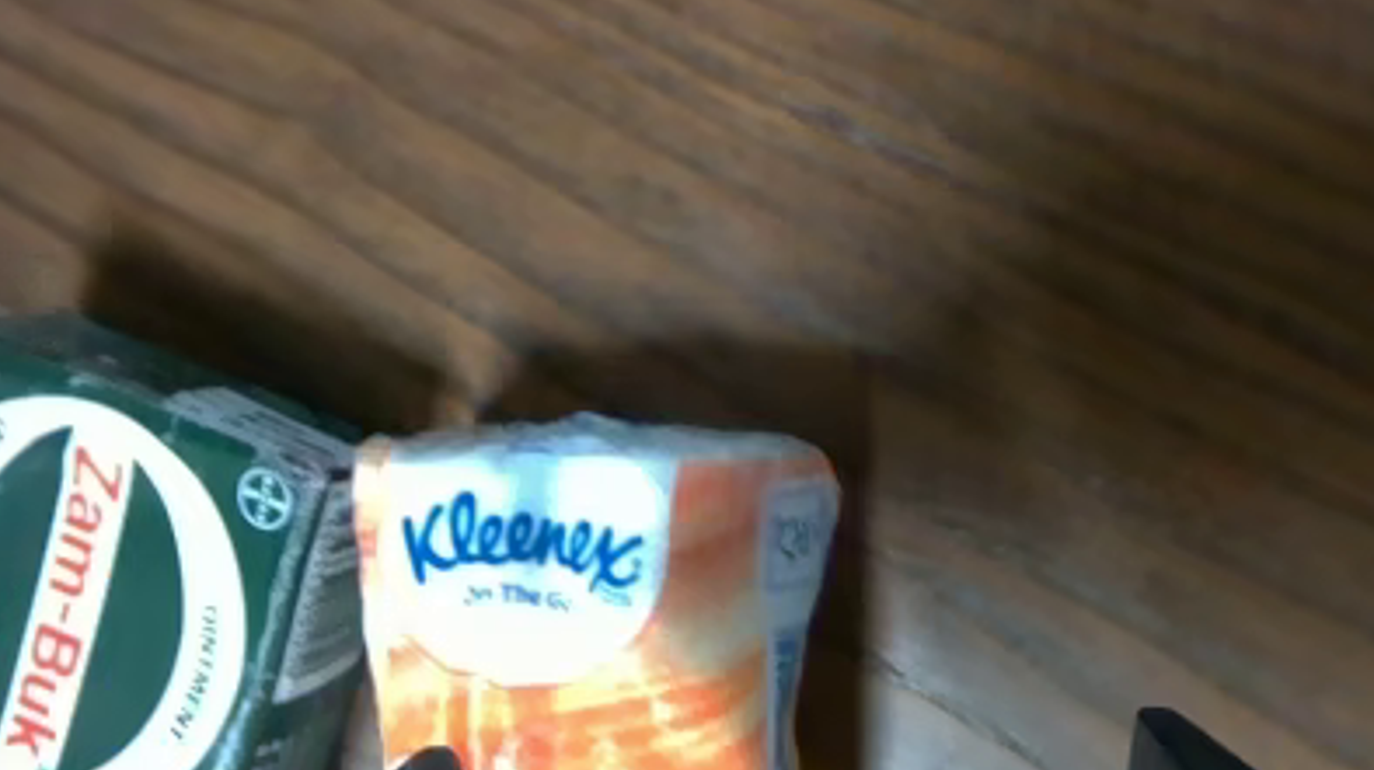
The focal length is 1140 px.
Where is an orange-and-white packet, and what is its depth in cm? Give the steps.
Pixel: (591, 548)
Edges: (385, 733), (789, 733)
Span in pixels = 789 - 385 = 404 px
Real span ≈ 4.6 cm
Depth = focal length * real span / span in pixels = 1140 * 4.6 / 404 = 13.0 cm
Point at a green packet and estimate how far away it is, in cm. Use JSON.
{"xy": [109, 656], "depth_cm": 14.6}
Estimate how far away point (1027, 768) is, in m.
0.14
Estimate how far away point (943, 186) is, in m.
0.14
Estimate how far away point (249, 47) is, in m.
0.16
